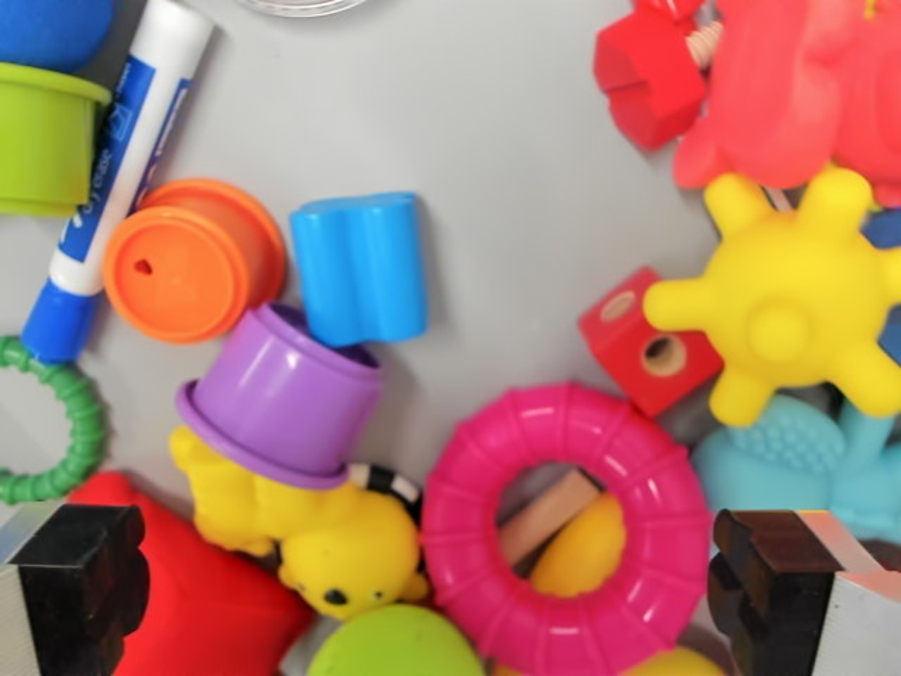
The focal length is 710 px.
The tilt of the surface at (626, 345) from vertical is 84°.
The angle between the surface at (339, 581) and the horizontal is 18°.
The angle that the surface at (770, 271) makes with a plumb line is 34°.
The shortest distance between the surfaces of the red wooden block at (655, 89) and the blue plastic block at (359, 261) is 6.5 centimetres.
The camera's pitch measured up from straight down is 17°.
